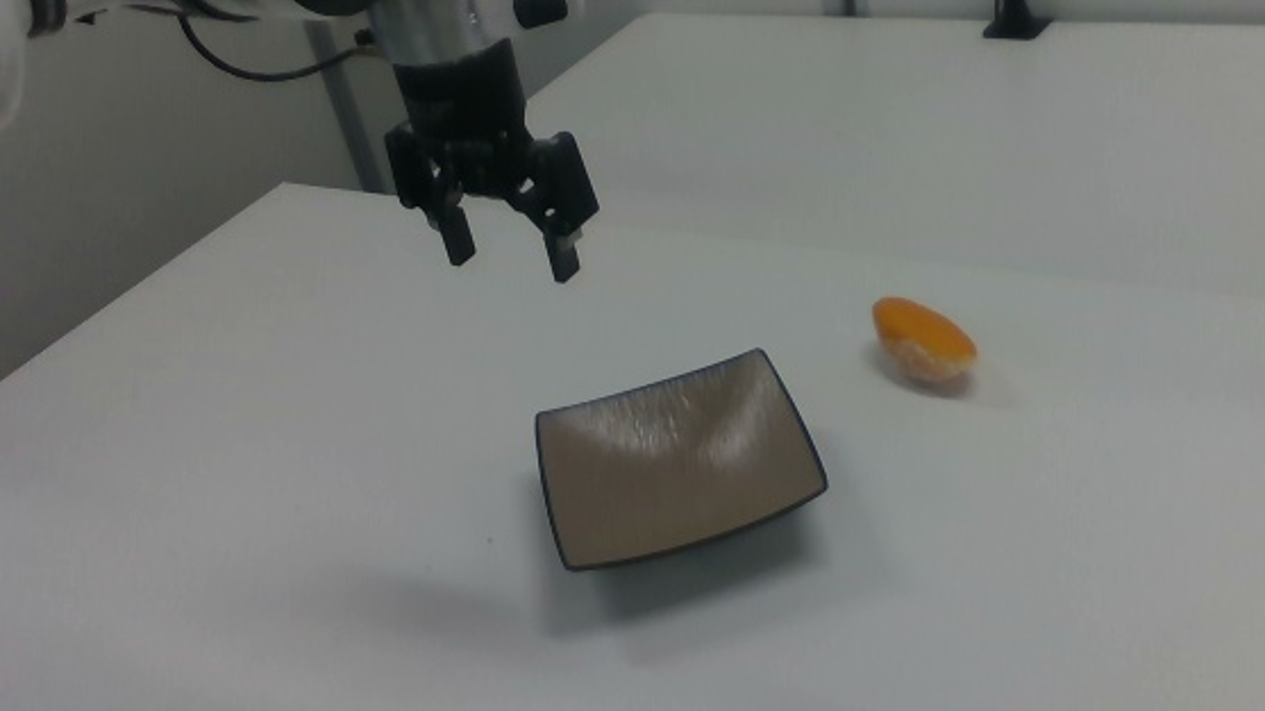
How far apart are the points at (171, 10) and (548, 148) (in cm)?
22.9
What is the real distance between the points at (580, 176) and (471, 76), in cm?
9.4
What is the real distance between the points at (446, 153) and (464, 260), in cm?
9.5
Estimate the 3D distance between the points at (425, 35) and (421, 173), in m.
0.16
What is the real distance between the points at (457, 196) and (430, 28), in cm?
16.4
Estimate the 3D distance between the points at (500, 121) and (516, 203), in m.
0.06
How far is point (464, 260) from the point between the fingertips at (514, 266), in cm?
4.3
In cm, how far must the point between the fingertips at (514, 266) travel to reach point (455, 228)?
5.0
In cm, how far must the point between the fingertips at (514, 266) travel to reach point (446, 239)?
5.1
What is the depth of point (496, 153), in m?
0.88
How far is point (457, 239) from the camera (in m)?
0.96
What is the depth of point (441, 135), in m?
0.86
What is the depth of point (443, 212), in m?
0.95
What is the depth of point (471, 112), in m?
0.85
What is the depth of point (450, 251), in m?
0.96
